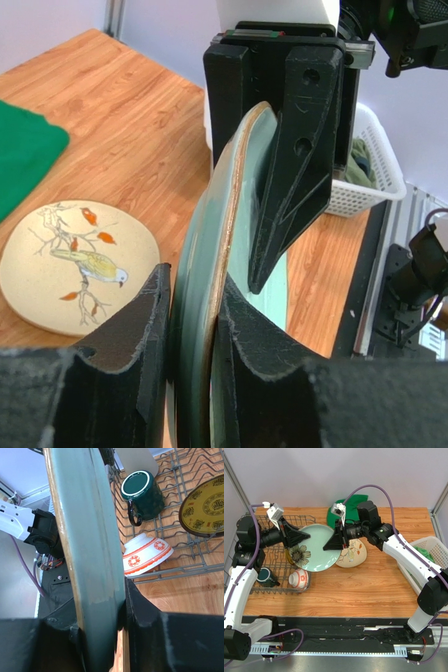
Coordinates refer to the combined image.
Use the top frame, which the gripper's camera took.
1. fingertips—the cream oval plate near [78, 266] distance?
40.5 cm, roughly.
